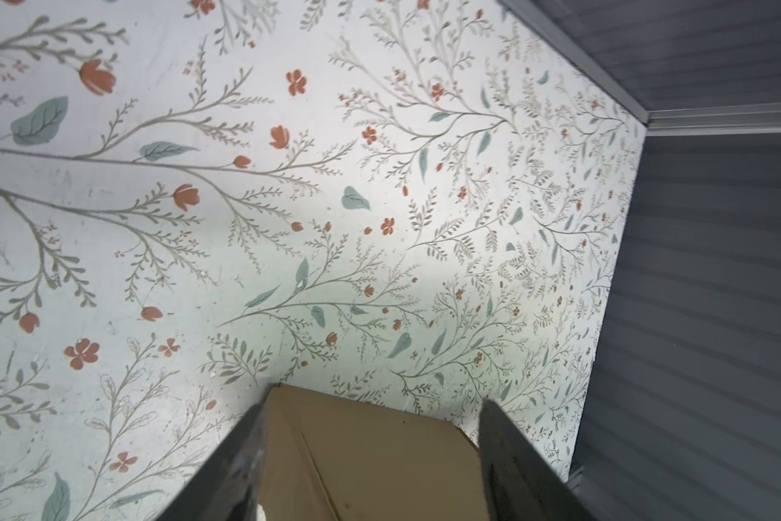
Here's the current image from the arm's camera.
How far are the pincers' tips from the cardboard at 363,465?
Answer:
around 18.4 cm
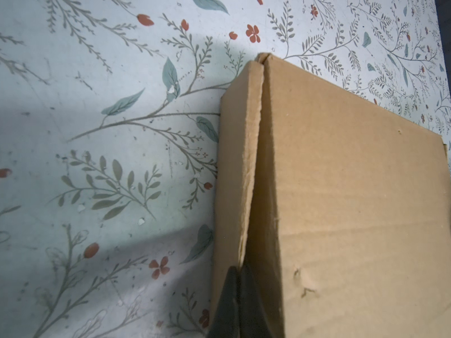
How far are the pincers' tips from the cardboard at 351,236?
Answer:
around 7.2 cm
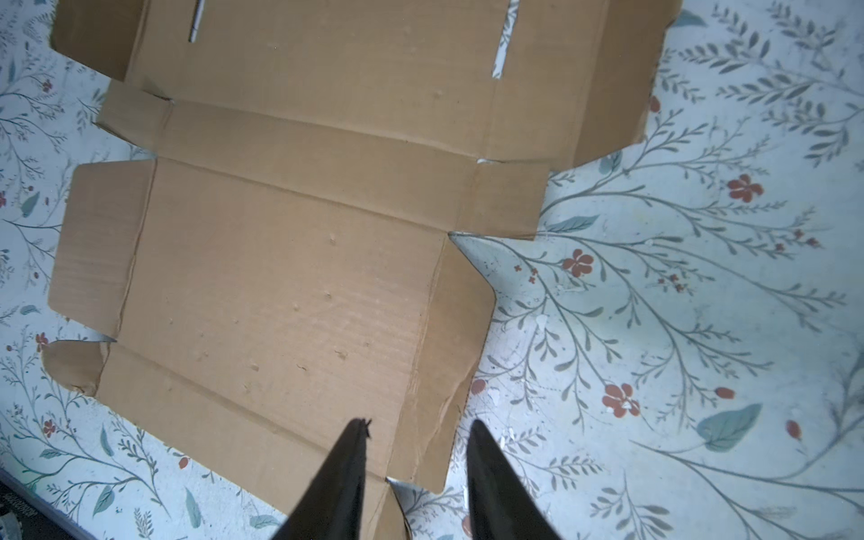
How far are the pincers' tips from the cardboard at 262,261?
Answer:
around 19.4 cm
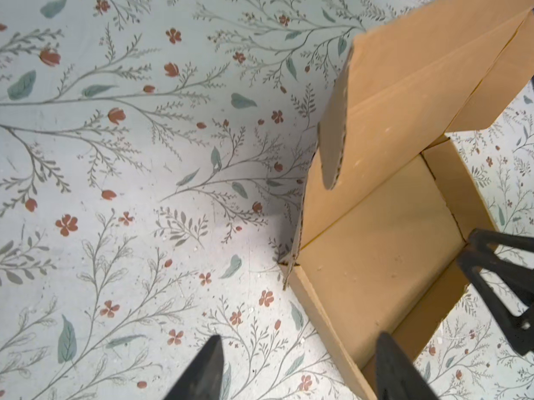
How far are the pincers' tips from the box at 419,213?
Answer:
around 37.7 cm
